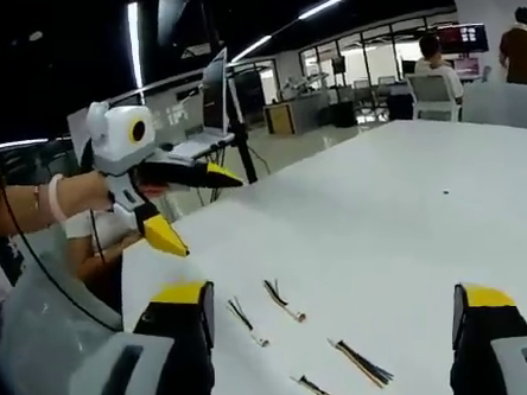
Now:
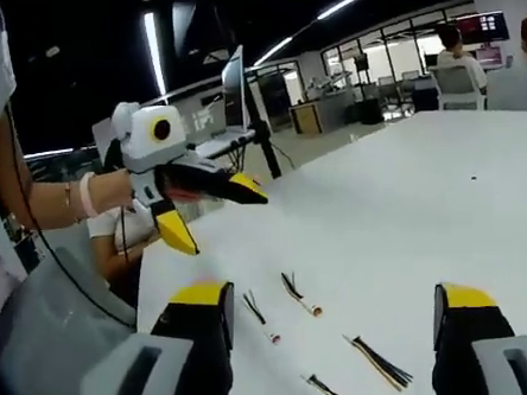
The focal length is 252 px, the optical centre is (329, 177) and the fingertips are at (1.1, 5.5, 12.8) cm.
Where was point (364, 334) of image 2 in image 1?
[346, 338]
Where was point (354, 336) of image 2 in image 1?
[337, 340]
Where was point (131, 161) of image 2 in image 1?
[107, 164]
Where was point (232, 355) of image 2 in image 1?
[213, 353]
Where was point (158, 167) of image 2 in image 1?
[133, 168]
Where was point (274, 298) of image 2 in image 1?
[260, 304]
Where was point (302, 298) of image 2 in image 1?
[286, 304]
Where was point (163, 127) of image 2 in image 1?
[139, 128]
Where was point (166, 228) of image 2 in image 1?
[152, 231]
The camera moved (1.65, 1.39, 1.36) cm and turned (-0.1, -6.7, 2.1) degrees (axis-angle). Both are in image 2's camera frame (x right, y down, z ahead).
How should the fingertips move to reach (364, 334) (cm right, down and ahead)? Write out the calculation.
Same point in image 1: (346, 338)
Lens distortion: too large to triangulate
Depth: about 19.8 cm
Right of the camera: about 3.3 cm
Down from the camera: about 14.6 cm
From the fingertips = (right, down, depth) - fingertips = (3.3, 14.6, 19.8) - (1.1, 5.5, 12.8) = (2.2, 9.1, 7.0) cm
Would closing now pinch that exact spot? no
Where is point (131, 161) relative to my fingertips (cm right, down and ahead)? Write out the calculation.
Same point in image 1: (107, 164)
Lens distortion: too large to triangulate
Depth: about 20.9 cm
Right of the camera: about -21.4 cm
Down from the camera: about -1.7 cm
From the fingertips = (right, down, depth) - fingertips = (-21.4, -1.7, 20.9) - (1.1, 5.5, 12.8) = (-22.5, -7.2, 8.1) cm
Would closing now pinch that exact spot? no
